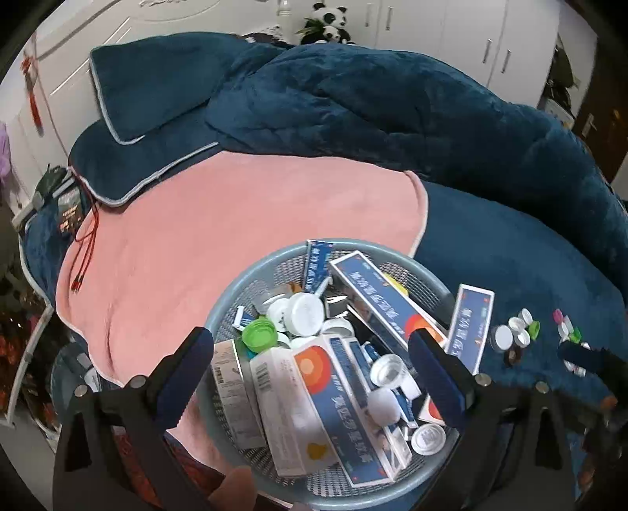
**Question:** Estimate the camera's range to point (316, 384). Give it in inches. Digits only.
**Answer:** 6.7

**Question:** In terms of depth, which comes first from the camera: the small white cap at (382, 403) or point (150, 264)?
**Answer:** small white cap at (382, 403)

**Question:** Distance of point (305, 419) from the lens? Give it in inches. Digits only.
**Answer:** 6.0

